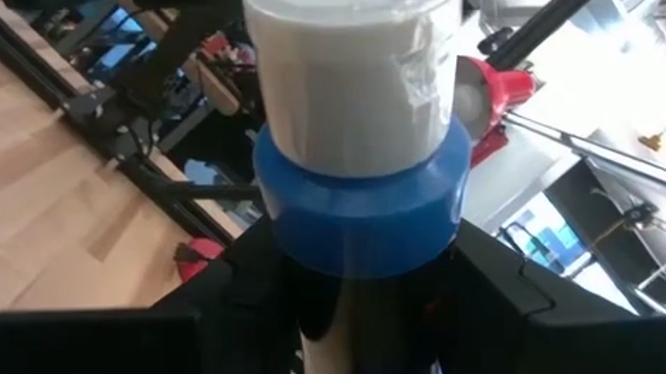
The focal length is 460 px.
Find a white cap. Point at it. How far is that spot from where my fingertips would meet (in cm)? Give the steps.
Where the fingertips would meet: at (368, 213), depth ≈ 11.0 cm
White cap: at (353, 13), depth ≈ 5.3 cm
Ahead = object depth - fingertip depth = 5.3 - 11.0 = -5.7 cm
Right of the fingertips ≈ -0.7 cm
Down from the fingertips ≈ -3.3 cm
Distance = √(ahead² + right² + down²) = √((-5.7)² + (-0.7)² + (-3.3)²) = 6.6 cm
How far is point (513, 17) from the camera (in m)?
4.55
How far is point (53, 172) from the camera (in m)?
0.58
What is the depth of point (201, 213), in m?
0.79
